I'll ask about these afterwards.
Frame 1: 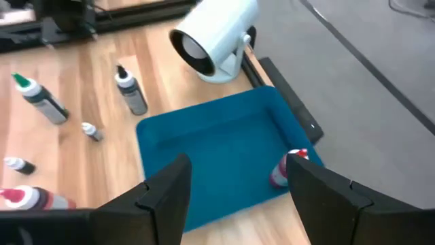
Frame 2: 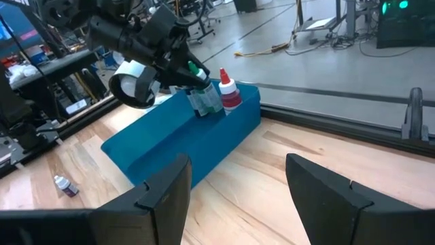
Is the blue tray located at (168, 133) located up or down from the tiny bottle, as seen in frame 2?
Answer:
Up
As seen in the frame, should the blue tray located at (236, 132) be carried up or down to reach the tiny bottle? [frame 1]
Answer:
Up
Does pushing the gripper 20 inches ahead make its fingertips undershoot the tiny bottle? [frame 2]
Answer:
No
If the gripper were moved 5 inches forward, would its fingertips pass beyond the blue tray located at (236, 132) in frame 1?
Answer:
No
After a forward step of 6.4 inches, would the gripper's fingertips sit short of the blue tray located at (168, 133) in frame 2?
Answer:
Yes
